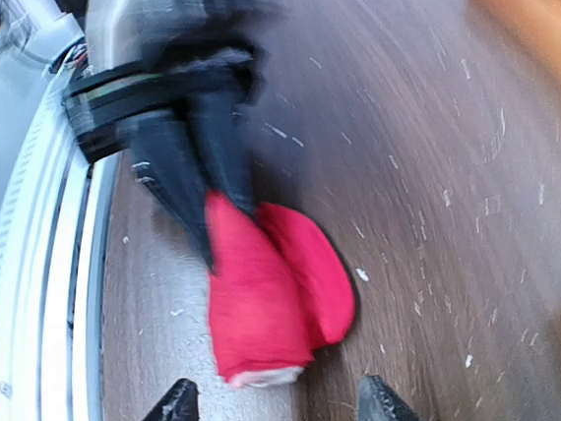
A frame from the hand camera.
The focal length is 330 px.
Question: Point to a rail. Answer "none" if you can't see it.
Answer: (43,278)

